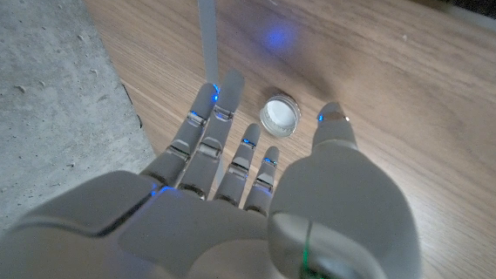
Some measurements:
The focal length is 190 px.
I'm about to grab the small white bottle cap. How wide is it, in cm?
~4 cm
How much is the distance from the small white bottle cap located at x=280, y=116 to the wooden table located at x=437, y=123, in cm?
~11 cm
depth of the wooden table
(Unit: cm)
~13 cm
